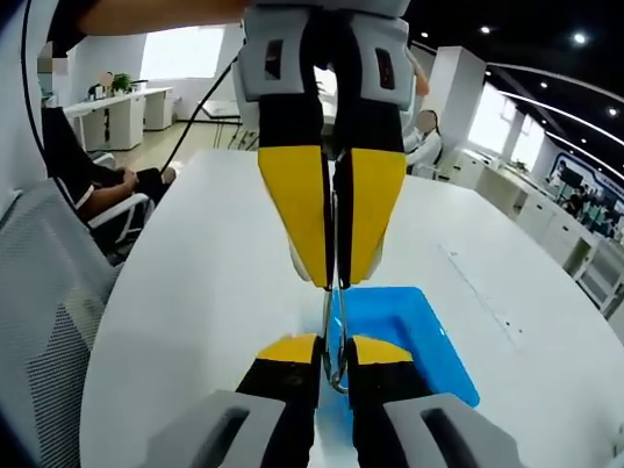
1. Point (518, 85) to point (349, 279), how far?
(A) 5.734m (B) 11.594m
A
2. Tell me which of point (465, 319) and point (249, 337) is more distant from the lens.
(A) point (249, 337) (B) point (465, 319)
B
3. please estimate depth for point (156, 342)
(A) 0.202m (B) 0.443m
A
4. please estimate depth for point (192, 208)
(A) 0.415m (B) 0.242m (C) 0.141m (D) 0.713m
A
